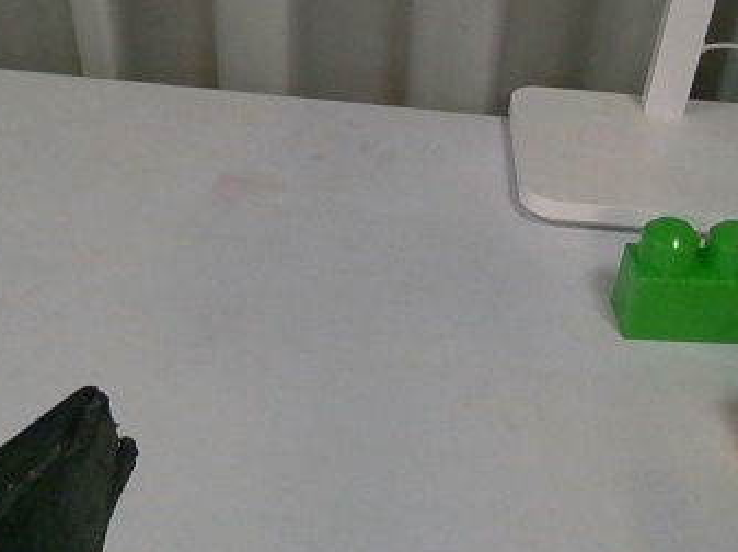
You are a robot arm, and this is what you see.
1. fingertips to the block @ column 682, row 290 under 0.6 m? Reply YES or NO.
YES
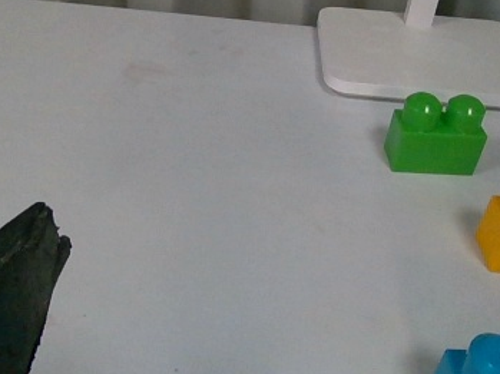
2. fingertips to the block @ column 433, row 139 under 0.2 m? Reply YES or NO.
NO
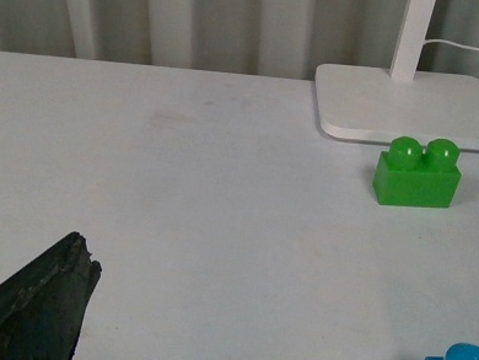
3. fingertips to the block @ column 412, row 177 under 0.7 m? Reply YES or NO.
YES
